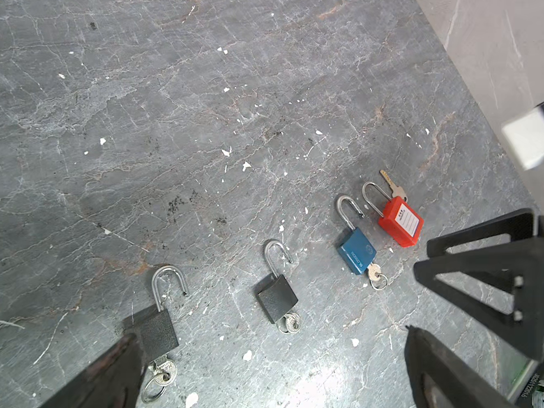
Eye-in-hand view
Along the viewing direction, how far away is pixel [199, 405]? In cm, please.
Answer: Pixel [199, 405] sits about 22.0 cm away.
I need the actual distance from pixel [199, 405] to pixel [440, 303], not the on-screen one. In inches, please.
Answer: Just about 11.4 in.
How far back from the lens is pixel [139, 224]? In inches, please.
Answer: I'd estimate 9.5 in.
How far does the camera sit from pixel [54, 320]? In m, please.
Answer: Maybe 0.203 m.
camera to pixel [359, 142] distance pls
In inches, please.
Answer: Looks like 14.5 in.
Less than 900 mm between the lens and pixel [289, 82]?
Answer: yes
